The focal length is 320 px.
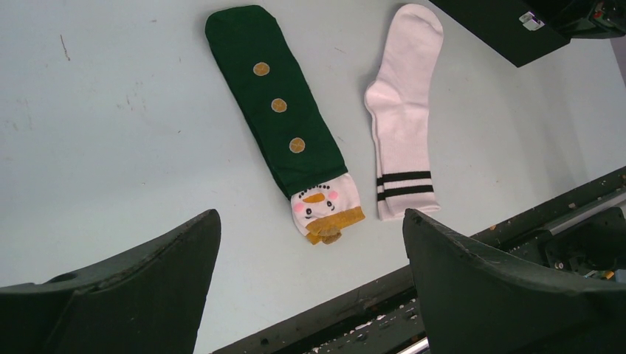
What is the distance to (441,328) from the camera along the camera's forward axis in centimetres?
10.6

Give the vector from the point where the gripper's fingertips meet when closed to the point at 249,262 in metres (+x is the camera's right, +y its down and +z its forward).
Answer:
(-0.065, 0.068, 0.175)

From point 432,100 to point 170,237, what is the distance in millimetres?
406

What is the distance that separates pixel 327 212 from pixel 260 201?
72 mm

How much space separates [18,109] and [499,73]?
1.932 ft

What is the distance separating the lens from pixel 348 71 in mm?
391

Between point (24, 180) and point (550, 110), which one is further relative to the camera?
point (550, 110)

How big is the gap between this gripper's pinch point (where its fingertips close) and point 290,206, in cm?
19.8

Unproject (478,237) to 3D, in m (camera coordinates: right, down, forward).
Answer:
(0.226, 0.081, 0.433)

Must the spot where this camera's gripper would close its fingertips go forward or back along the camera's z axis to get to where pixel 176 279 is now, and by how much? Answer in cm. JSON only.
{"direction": "back", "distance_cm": 4.8}

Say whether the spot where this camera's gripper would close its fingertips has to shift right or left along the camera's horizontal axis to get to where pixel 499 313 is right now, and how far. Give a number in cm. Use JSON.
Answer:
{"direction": "right", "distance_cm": 4.4}

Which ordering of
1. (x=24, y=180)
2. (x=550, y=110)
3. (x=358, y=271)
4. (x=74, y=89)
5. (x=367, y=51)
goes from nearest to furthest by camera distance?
(x=24, y=180)
(x=74, y=89)
(x=358, y=271)
(x=367, y=51)
(x=550, y=110)

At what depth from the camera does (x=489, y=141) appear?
0.46 metres

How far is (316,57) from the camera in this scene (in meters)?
0.38

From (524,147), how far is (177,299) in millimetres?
534

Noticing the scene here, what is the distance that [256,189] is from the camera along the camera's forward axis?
13.21 inches

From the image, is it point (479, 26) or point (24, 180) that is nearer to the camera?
point (24, 180)

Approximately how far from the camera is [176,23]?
329 mm

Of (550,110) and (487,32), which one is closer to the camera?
(487,32)

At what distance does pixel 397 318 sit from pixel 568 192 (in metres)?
0.37

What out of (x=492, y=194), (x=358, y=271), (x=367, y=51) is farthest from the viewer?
(x=492, y=194)

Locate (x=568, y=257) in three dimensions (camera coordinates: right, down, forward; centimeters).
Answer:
(37.5, 11.7, 46.4)

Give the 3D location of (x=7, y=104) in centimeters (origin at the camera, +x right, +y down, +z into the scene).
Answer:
(-26.6, -6.4, 27.2)

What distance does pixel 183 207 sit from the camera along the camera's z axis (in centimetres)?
30.9

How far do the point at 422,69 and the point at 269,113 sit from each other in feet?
0.75

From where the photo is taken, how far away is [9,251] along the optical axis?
261 mm

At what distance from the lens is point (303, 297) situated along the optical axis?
0.34 m
